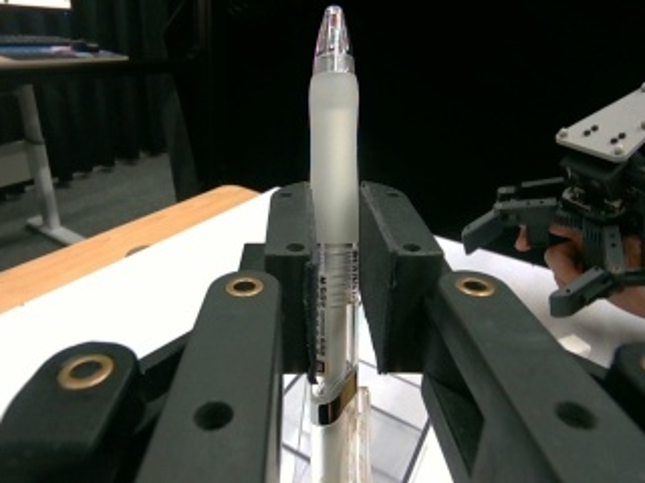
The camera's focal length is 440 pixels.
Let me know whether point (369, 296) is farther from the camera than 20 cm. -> nope
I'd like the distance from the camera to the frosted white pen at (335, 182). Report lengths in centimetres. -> 9.6 cm
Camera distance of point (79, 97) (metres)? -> 2.163 m
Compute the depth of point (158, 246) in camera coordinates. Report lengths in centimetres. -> 49.3 cm
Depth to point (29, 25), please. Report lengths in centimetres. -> 187.4 cm
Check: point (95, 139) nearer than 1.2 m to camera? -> nope
